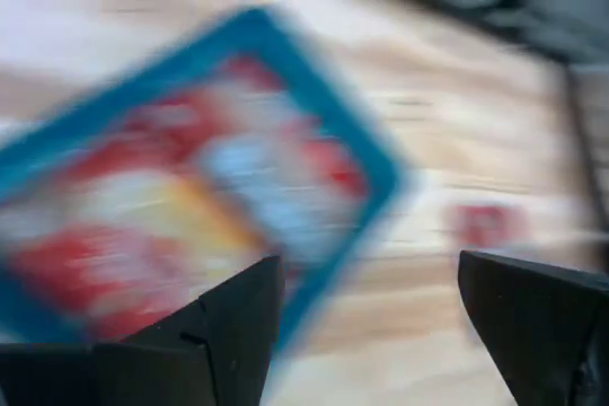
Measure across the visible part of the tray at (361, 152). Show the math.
True size ~ 27.5 cm
Edges: (2, 328), (365, 123)
Apparent size = sqrt((365 - 2)**2 + (328 - 123)**2) = 417 px
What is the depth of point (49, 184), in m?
0.230
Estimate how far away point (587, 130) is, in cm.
71.9
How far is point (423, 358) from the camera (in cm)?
38.4
